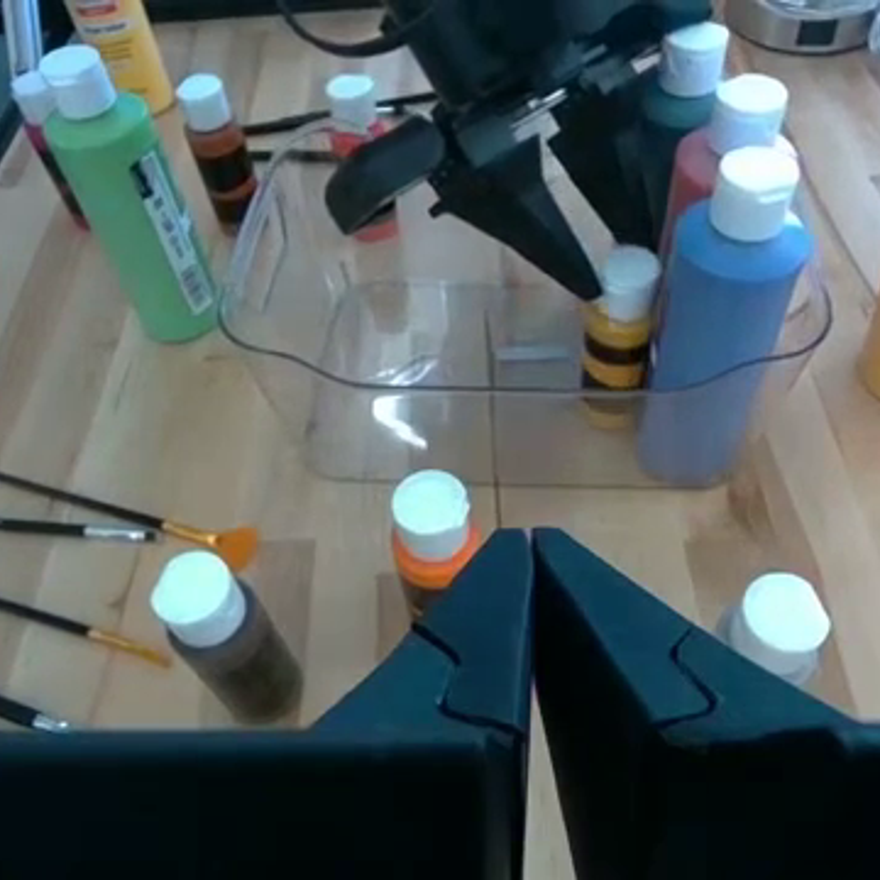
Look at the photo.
After a horizontal flip (left swapped with right), which half of the image would the white cap located at 196,597 be in, right or left?
Answer: Right.
Putting the small yellow-banded bottle located at 631,270 into the spot the yellow bottle located at 125,50 currently occupies means moving it which way in the image, right or left?
Answer: Left.
To move the view from the yellow bottle located at 125,50 over to the small yellow-banded bottle located at 631,270, should the camera pan left or right?
Answer: Right.
Poking the white cap located at 196,597 so it moves toward the image's vertical centre line: left or right side?
Answer: Left.
